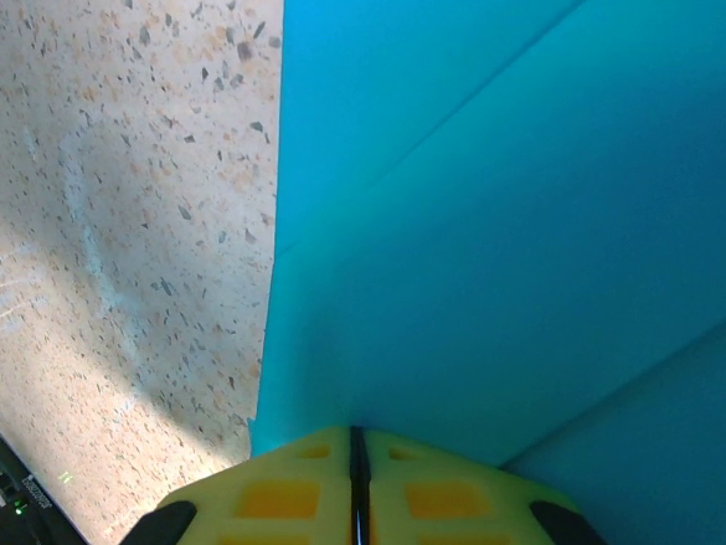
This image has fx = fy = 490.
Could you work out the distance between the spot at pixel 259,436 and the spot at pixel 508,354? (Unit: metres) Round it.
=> 0.07 m.
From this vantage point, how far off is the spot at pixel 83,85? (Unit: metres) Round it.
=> 0.11 m.
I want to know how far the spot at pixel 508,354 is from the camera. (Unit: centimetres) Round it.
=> 7 cm.
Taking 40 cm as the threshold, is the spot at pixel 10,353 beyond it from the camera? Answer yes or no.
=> No.
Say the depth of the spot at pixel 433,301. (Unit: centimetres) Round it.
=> 7 cm.
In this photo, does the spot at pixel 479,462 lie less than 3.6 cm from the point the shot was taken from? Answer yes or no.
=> No.
